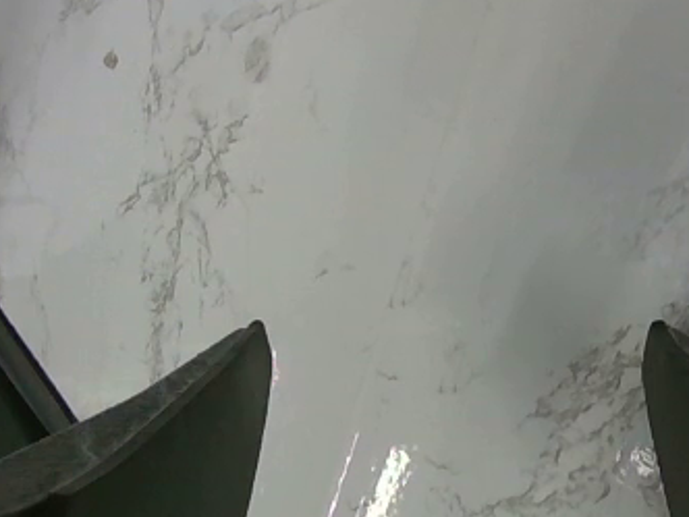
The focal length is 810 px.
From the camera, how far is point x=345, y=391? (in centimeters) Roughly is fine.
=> 22
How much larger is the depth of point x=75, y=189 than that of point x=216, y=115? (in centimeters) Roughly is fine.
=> 8
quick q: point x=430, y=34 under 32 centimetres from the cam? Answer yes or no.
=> Yes
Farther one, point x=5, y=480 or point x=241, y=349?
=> point x=241, y=349
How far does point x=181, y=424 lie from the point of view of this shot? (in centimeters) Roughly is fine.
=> 11
